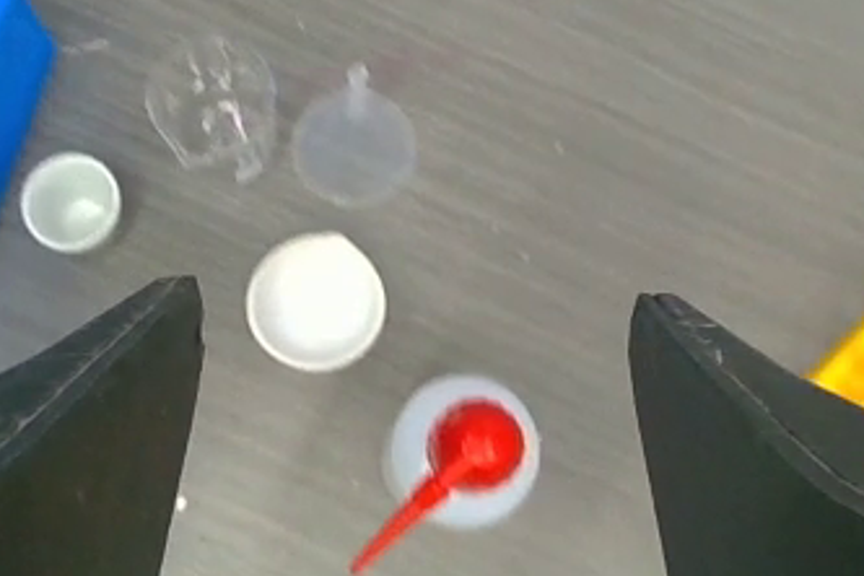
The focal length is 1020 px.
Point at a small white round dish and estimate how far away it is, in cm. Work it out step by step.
Location: (312, 294)
Opposite edges: (267, 256), (365, 353)
Span in pixels = √((365 - 267)² + (353 - 256)²) = 138 px
True span ≈ 6.6 cm
Depth = focal length × true span / span in pixels = 1020 × 6.6 / 138 = 48.8 cm
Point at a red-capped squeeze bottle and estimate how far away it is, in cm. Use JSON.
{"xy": [463, 452], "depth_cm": 35.0}
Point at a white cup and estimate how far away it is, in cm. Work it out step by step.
Location: (71, 193)
Opposite edges: (22, 203), (120, 203)
Span in pixels = 120 - 22 = 98 px
True span ≈ 4.5 cm
Depth = focal length × true span / span in pixels = 1020 × 4.5 / 98 = 46.8 cm
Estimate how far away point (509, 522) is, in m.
0.485
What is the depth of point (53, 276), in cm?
50.0
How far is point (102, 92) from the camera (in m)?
0.530
